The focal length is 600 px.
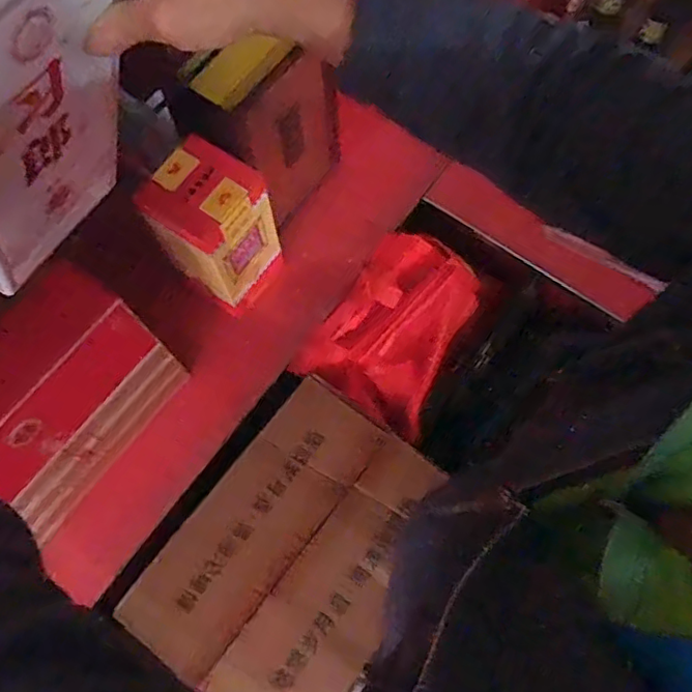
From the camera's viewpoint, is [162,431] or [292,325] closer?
[162,431]

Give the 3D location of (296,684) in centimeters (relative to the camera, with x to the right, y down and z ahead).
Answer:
(-6.5, 44.5, 78.5)

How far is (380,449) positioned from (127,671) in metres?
0.67

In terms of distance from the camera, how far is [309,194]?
2.942 feet

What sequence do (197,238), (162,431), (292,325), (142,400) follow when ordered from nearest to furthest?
(197,238)
(142,400)
(162,431)
(292,325)

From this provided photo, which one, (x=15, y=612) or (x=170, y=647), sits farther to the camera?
(x=170, y=647)

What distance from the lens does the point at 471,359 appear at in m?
0.95

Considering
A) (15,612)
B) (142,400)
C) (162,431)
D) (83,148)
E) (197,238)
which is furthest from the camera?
(162,431)

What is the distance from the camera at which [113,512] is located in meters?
0.85

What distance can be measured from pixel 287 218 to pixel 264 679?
2.112 ft

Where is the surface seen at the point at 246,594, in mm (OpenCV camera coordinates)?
(-140, 346, 833)

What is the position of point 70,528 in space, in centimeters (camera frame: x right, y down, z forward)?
(-38.3, 25.5, 83.1)

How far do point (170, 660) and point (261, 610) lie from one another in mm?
130

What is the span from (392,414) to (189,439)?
0.31m

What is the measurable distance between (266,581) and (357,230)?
546 millimetres

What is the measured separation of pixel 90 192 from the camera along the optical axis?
1.655 feet

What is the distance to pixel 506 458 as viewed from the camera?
36.07 inches

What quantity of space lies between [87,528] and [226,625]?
236 mm

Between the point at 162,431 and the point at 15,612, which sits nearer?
the point at 15,612

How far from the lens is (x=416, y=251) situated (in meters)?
0.91

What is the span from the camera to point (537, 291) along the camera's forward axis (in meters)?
0.96

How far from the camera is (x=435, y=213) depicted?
38.42 inches

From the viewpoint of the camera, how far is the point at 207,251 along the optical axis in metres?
0.71
